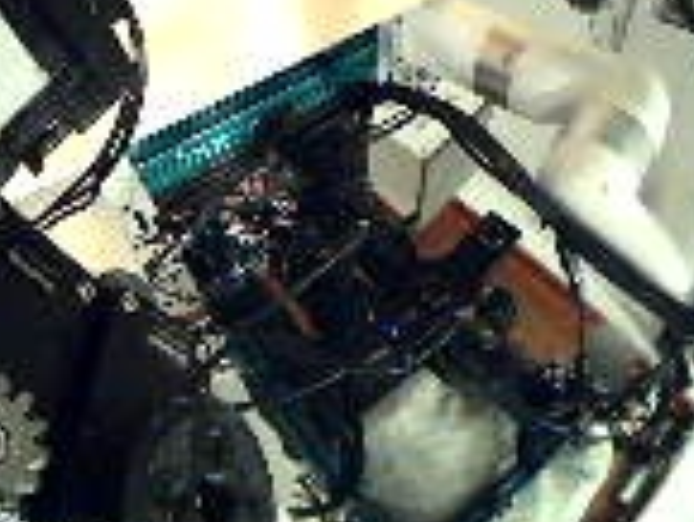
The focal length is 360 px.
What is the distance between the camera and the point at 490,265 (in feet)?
0.94

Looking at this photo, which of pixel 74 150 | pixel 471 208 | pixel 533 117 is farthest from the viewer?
pixel 471 208

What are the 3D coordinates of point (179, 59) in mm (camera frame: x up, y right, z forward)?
(131, -111, 200)

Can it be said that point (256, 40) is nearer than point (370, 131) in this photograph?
Yes

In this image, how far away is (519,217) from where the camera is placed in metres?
1.52

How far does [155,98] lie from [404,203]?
1262mm

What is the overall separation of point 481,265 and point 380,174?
1.15 metres

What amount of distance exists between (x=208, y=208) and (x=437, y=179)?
3.398 ft

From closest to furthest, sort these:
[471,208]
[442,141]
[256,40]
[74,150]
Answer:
[74,150], [256,40], [442,141], [471,208]

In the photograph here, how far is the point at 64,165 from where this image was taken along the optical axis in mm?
200

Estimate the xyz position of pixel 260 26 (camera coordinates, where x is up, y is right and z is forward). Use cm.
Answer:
(16.9, -5.7, 22.4)

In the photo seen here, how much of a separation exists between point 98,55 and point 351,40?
36.1 centimetres

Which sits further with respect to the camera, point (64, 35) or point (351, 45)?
point (351, 45)

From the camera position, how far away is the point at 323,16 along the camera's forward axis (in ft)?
0.85

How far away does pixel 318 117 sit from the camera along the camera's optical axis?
421 mm

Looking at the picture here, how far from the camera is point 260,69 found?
25.5 cm

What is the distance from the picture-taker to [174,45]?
0.620 feet

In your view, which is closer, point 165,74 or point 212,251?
point 165,74

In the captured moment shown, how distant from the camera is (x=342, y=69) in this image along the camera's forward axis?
0.39 metres

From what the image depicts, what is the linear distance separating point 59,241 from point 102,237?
0.03 metres

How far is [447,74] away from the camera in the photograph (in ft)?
1.26

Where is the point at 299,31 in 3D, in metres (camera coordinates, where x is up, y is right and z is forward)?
(0.181, -0.031, 0.252)

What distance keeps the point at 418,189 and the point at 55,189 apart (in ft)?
3.88
